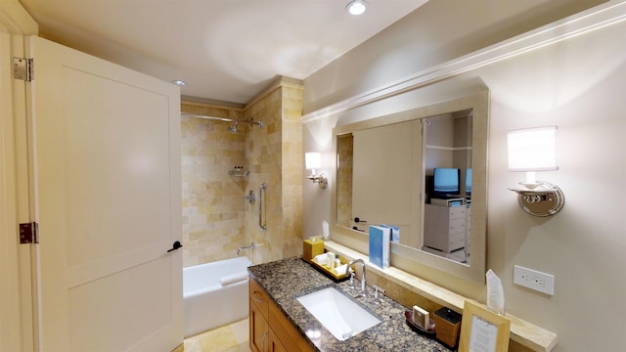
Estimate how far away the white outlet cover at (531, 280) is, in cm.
102.8
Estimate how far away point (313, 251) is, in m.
2.113
